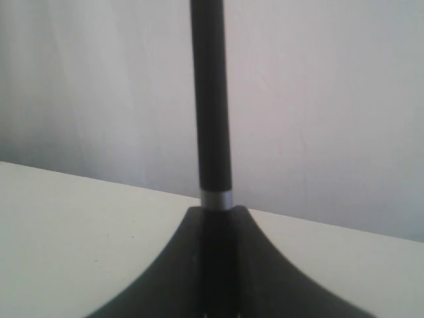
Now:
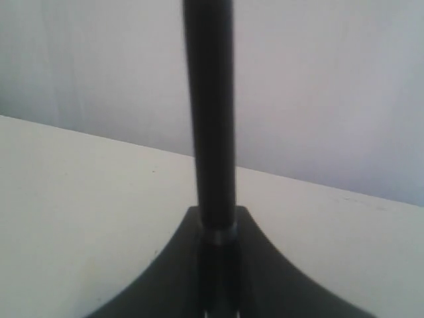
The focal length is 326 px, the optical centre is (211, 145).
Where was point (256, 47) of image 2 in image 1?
[345, 74]
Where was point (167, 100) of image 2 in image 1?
[246, 148]
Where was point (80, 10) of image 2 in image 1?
[155, 68]
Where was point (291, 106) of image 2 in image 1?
[406, 143]
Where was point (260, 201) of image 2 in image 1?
[375, 276]
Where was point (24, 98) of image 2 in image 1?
[113, 159]
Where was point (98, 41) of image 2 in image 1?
[173, 95]
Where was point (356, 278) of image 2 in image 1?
out of view
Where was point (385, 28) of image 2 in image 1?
out of view
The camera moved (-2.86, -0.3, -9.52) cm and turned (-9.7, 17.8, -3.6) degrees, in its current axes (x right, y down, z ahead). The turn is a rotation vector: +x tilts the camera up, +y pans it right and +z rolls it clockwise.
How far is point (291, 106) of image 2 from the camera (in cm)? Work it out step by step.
Same point in image 1: (406, 143)
Lens distortion: small
Without the rotation = (406, 143) rotated by (9.7, -17.8, 3.6) degrees = (290, 98)
Shift in y = 98 − 106 = -8 px, too small to triangulate
Depth by eye ≈ 63.8 cm
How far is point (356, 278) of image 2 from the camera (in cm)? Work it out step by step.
Same point in image 1: out of view, so can't triangulate
Depth by eye ≈ 43.4 cm
